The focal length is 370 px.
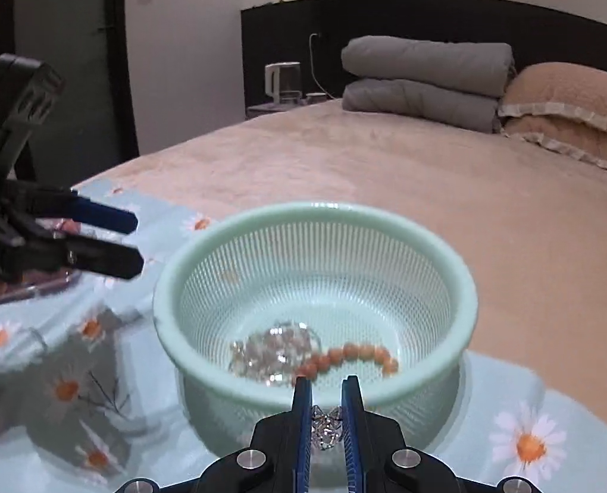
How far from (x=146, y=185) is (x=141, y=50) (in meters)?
1.500

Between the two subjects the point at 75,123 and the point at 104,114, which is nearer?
the point at 75,123

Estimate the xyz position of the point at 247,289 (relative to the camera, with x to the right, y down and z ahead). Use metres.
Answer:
(-0.049, 0.037, 0.317)

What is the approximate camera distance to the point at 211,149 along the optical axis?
0.865 metres

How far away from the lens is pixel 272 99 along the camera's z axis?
187.7 cm

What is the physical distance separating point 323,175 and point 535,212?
0.357 meters

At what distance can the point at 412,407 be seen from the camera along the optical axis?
0.222m

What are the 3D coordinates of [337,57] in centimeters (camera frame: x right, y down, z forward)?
(16.6, -101.3, 176.8)

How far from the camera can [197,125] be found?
210.6cm

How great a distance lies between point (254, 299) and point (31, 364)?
0.733 feet

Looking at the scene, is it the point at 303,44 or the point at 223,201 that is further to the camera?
the point at 303,44

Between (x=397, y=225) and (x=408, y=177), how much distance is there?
0.349 metres

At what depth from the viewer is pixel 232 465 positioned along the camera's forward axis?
70 mm

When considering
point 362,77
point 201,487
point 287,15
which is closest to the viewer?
point 201,487

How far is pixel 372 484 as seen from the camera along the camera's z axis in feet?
0.217

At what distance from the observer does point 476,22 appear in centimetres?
126.4

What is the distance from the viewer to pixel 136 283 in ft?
1.181

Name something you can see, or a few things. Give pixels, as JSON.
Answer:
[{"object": "orange bead bracelet", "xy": [350, 355]}, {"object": "mint green mesh basket", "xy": [463, 283]}]
